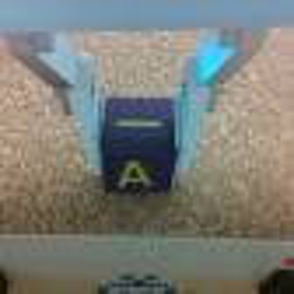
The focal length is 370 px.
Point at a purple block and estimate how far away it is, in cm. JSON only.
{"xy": [138, 152], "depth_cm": 18.0}
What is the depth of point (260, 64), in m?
0.29
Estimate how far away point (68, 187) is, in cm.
20.3
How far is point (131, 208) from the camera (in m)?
0.20
